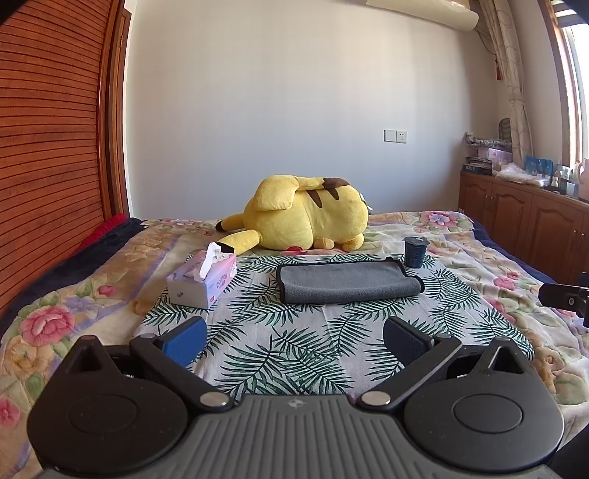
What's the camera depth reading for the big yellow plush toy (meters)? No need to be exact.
0.78
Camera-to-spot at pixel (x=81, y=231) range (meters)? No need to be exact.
0.64
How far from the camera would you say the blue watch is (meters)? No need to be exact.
Not found.
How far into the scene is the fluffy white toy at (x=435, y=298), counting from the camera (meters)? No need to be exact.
No fluffy white toy in this image.
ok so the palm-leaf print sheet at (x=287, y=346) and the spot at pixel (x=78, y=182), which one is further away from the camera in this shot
spot at pixel (x=78, y=182)
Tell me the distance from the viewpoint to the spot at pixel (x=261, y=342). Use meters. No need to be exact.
0.38
